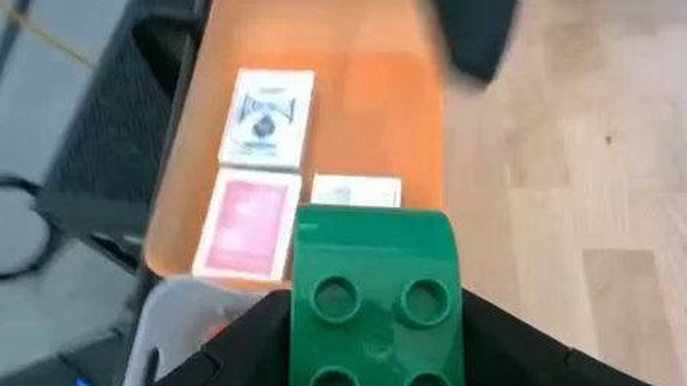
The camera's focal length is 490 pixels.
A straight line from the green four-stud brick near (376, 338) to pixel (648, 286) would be 12.8 in long.
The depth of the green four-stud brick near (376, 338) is 3.4 in.
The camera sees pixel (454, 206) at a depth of 14.8 in.
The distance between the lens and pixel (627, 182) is 14.8 in.
